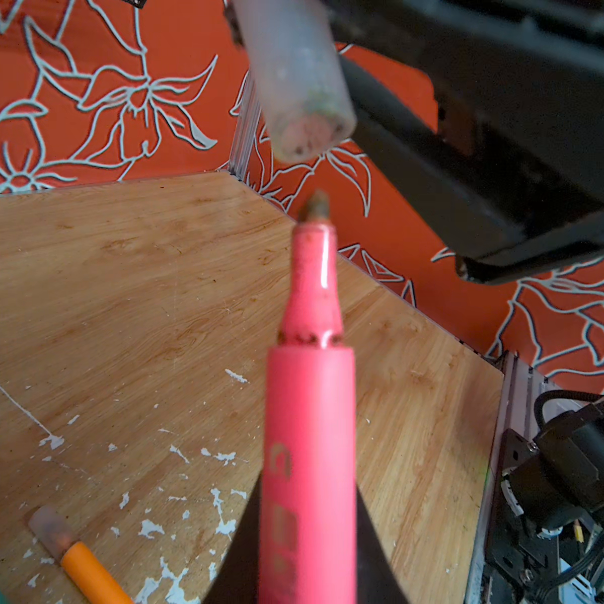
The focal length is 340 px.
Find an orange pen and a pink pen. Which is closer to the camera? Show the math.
Orange pen: pixel (83, 567), depth ≈ 22.7 cm
Pink pen: pixel (308, 498), depth ≈ 5.5 cm
Comparison: 5.5 < 22.7
Answer: pink pen
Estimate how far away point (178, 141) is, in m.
0.706
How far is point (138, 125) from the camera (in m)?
0.616
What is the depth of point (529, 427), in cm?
51.0
